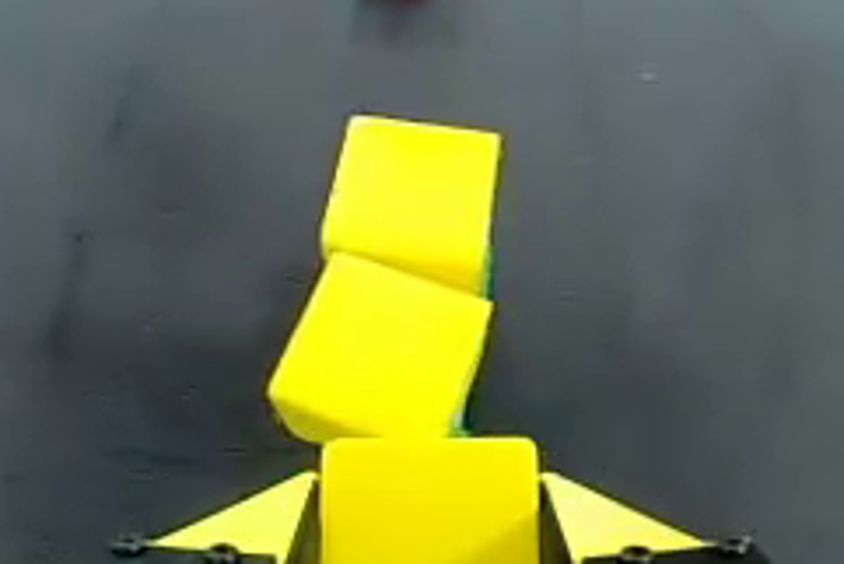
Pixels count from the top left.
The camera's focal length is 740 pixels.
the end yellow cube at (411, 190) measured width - 3.1cm
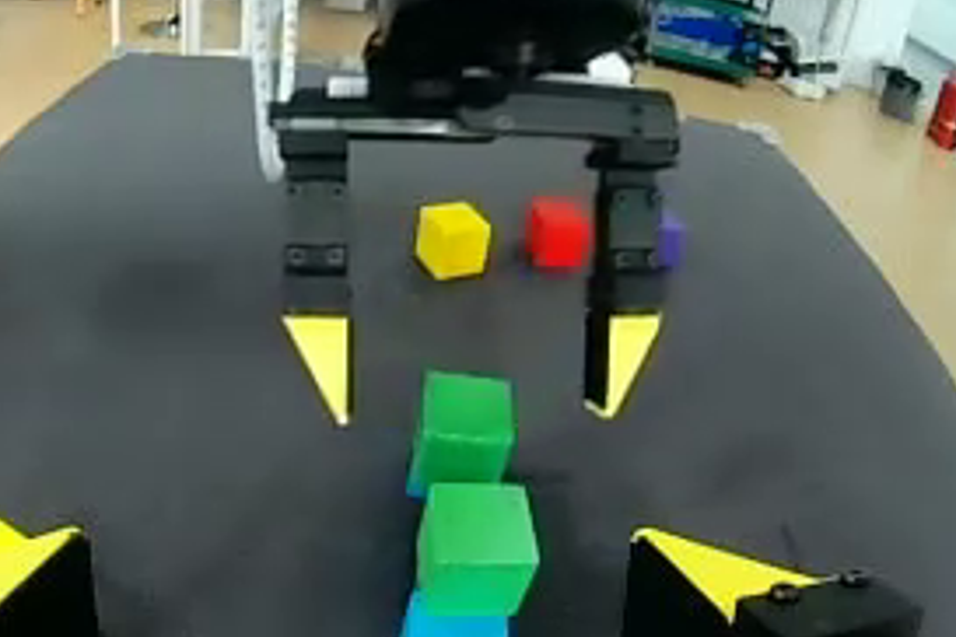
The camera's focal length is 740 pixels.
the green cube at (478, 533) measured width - 3.3cm
